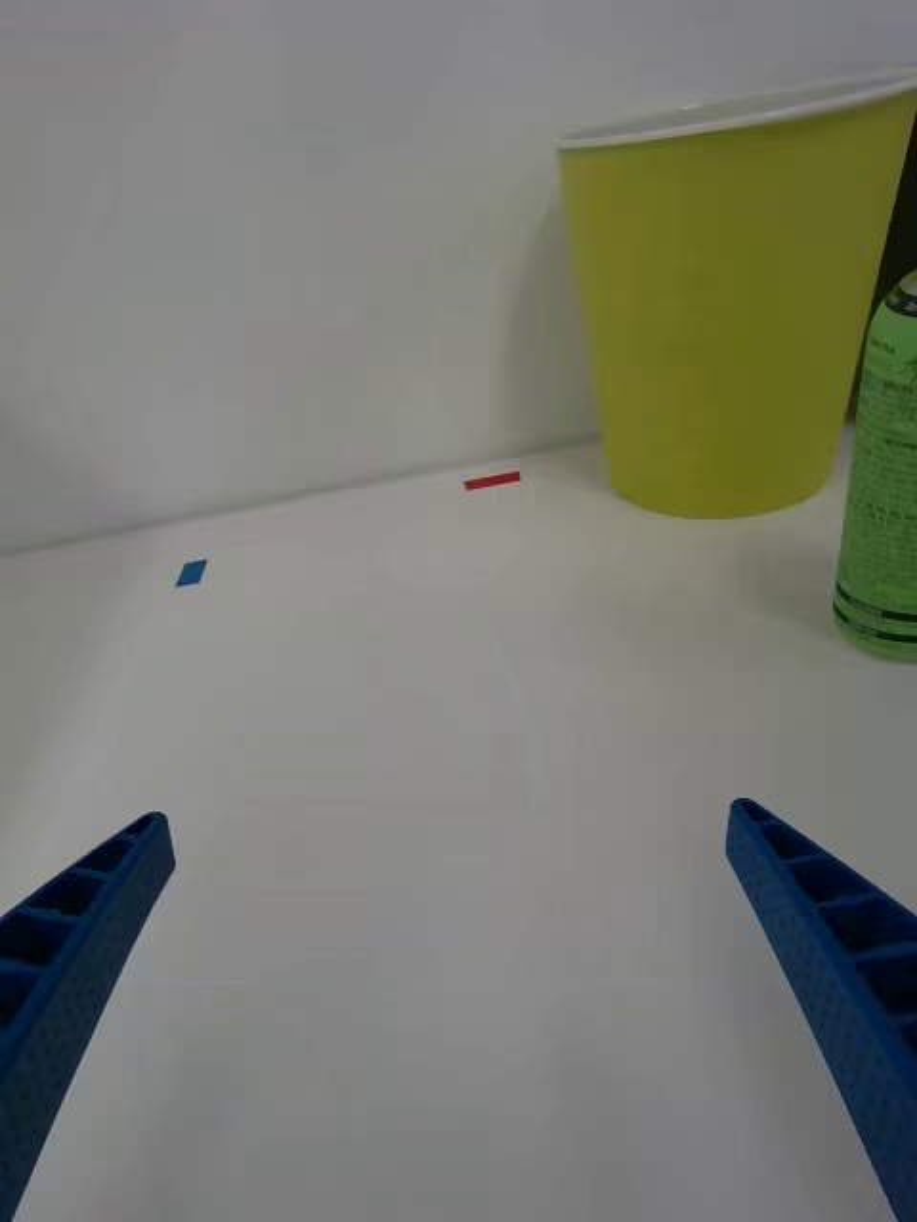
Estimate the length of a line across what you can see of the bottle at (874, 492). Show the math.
Physical size ≈ 15.7 cm
Edge pixels: (874, 312), (874, 653)
Size in pixels = 653 - 312 = 341 px
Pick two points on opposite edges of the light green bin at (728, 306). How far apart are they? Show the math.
Physical size ≈ 27.3 cm
Edge pixels: (733, 106), (802, 499)
Size in pixels = √((802 - 733)² + (499 - 106)²) = 399 px
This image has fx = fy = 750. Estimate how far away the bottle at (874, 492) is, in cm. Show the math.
Distance = focal length × physical size / size in pixels = 750 × 15.7 / 341 = 34.5 cm
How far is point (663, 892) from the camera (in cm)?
27.0
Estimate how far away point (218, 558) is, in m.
0.580
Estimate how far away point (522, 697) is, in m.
0.382
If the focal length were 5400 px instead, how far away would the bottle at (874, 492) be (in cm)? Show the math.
Distance = focal length × physical size / size in pixels = 5400 × 15.7 / 341 = 248.6 cm
